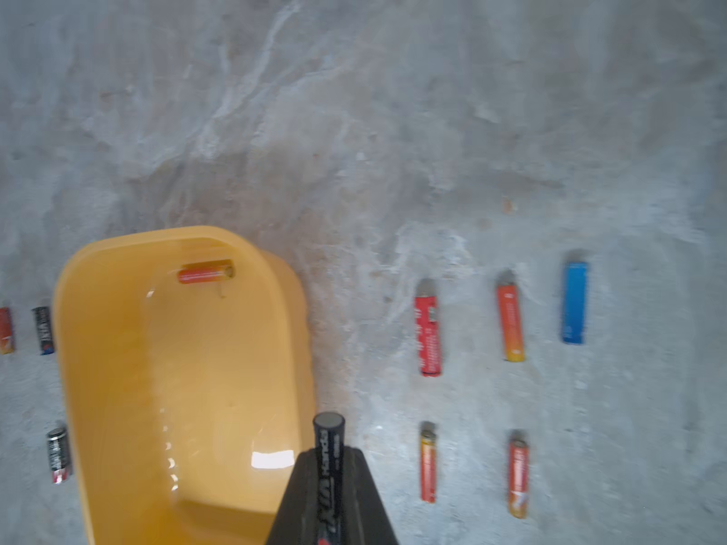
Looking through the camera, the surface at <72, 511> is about 11.0 in away.
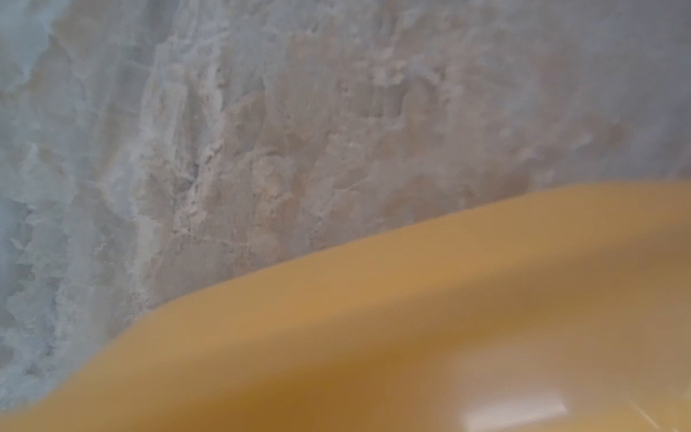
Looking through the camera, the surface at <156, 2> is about 2.6 in away.
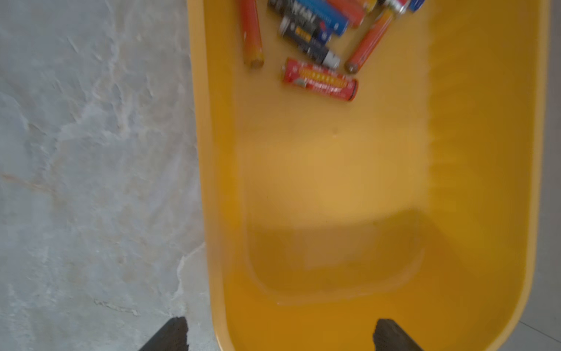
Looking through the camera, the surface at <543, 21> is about 5.0 in away.
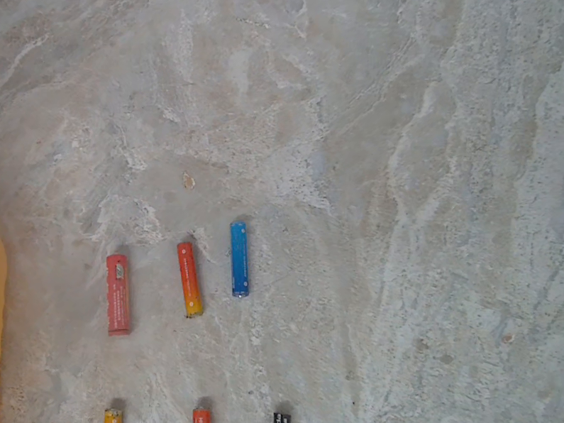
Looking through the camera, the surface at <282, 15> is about 14.3 in away.
